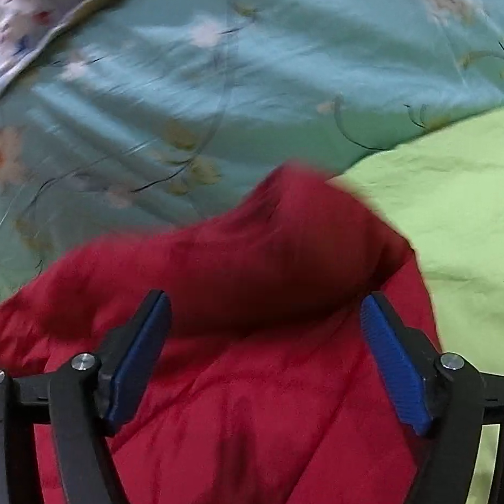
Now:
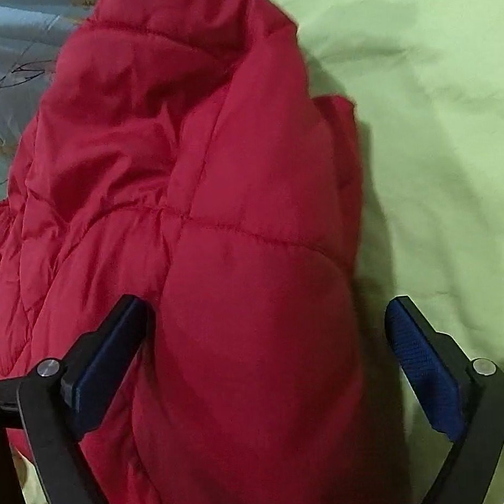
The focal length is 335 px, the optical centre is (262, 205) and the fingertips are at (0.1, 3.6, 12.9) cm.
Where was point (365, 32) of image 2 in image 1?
[434, 257]
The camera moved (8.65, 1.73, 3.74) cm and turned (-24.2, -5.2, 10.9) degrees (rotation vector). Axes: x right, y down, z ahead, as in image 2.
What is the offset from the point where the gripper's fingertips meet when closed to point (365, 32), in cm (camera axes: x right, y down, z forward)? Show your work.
In image 1: (434, 257)
Lens distortion: too large to triangulate
Estimated depth ~ 15.8 cm
Right of the camera ~ 5.6 cm
Down from the camera ~ -9.4 cm
From the fingertips = (right, down, depth) - fingertips = (5.6, -9.4, 15.8) - (0.1, 3.6, 12.9) = (5.5, -13.0, 2.9) cm
Between the fingers? no
